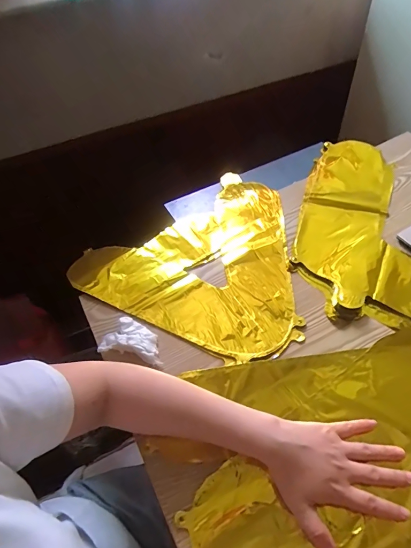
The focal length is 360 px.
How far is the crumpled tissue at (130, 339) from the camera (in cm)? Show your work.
Edges: (97, 347), (162, 363)
Actual span: about 9.2 cm
Apparent span = sqrt((162 - 97)^2 + (363 - 347)^2) = 67 px
Depth = focal length * actual span / apparent span = 360 * 9.2 / 67 = 49.4 cm
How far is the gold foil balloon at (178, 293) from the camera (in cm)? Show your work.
Edges: (91, 296), (276, 192)
Actual span: about 36.4 cm
Apparent span = sqrt((276 - 91)^2 + (296 - 192)^2) = 212 px
Depth = focal length * actual span / apparent span = 360 * 36.4 / 212 = 61.8 cm
